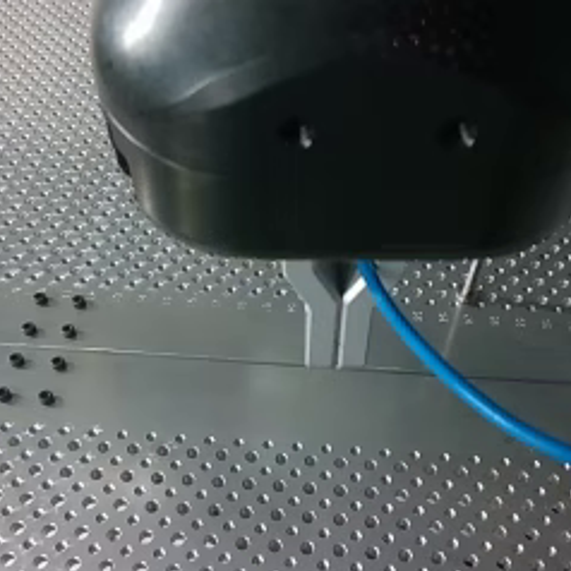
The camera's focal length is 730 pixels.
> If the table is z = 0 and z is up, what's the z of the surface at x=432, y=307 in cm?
around 0.0 cm
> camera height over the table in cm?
around 43.7 cm
